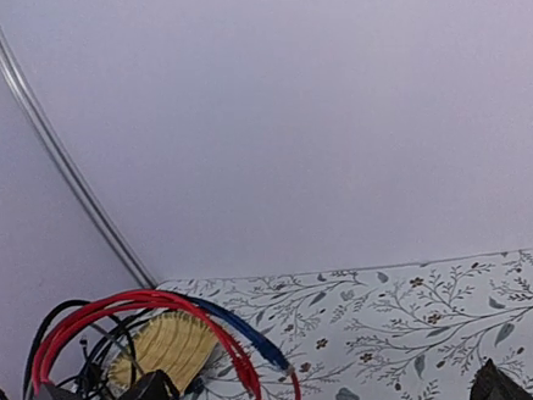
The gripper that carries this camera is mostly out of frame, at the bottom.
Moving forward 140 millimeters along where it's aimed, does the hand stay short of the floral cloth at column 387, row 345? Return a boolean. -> true
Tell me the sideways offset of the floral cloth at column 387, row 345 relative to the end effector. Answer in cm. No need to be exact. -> right: 8 centimeters
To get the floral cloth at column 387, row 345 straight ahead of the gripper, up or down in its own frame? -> down
